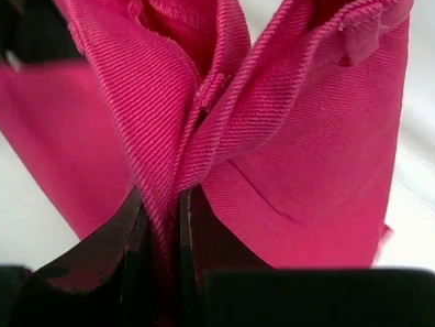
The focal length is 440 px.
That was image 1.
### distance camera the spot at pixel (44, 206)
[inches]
20.3 inches

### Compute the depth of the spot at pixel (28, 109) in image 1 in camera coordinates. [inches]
20.5 inches

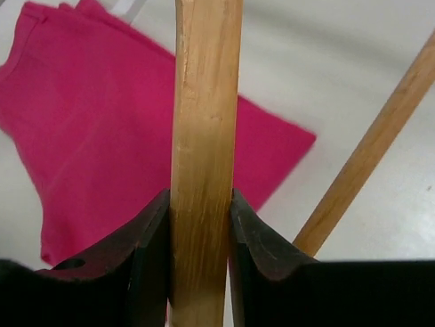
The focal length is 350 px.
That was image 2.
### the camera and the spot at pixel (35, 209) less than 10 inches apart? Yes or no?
no

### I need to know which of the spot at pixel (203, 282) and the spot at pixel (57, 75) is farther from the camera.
the spot at pixel (57, 75)

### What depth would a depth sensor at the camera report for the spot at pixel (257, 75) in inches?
16.3 inches

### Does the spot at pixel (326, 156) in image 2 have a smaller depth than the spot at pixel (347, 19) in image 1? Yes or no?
no

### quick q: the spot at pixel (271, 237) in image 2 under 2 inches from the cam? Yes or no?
no

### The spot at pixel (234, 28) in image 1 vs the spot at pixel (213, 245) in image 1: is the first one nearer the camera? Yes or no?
no

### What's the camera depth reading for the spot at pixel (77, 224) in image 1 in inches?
19.7 inches

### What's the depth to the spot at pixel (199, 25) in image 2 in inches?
4.3 inches

